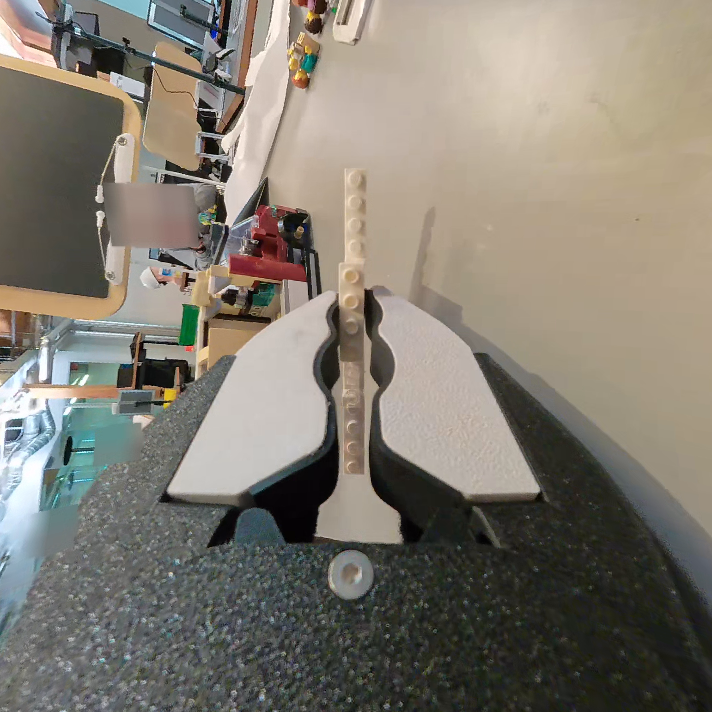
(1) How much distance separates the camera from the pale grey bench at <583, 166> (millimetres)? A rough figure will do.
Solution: 93 millimetres
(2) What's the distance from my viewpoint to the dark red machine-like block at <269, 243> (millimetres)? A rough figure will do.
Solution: 250 millimetres
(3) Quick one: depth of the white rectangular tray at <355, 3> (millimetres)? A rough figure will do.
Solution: 207 millimetres
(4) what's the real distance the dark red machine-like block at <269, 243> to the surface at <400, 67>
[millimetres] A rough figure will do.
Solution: 131 millimetres
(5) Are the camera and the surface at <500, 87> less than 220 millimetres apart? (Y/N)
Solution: Y
